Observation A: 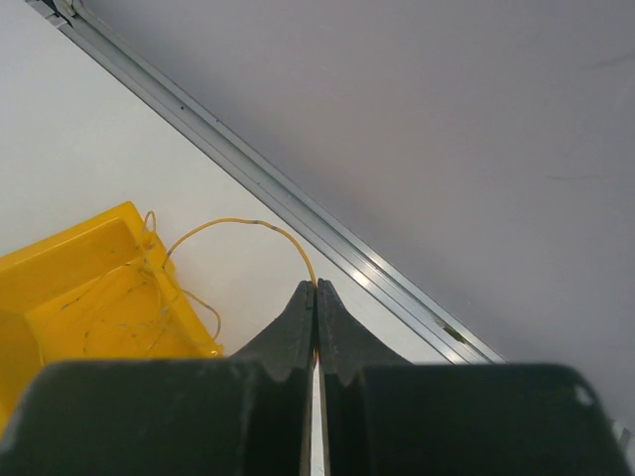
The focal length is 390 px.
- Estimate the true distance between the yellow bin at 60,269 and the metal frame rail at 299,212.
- 20.7 cm
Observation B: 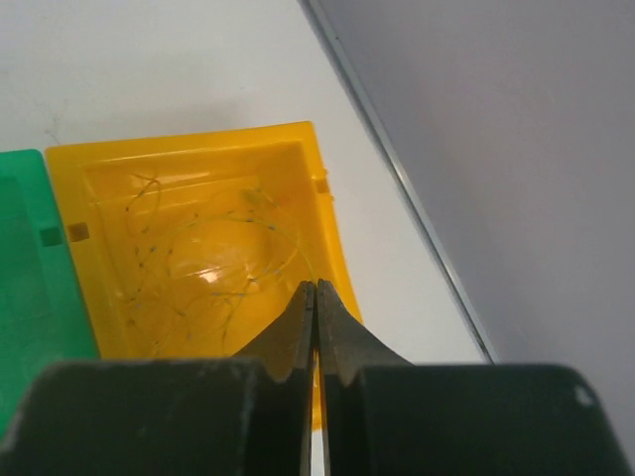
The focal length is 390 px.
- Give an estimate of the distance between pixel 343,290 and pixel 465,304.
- 23.9 cm
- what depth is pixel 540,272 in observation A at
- 27.3 cm
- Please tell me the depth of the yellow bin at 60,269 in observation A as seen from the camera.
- 26.2 cm
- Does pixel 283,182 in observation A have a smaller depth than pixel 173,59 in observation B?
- no
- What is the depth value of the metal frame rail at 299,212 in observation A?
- 38.7 cm
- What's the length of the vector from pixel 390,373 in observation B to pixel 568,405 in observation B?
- 1.4 cm
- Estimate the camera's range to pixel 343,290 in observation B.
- 20.2 cm
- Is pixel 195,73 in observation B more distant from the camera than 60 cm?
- no
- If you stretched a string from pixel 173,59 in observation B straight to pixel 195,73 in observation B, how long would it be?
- 1.6 cm
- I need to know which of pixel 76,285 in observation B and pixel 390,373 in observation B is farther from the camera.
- pixel 76,285 in observation B
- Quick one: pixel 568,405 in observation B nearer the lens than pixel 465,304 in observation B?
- yes
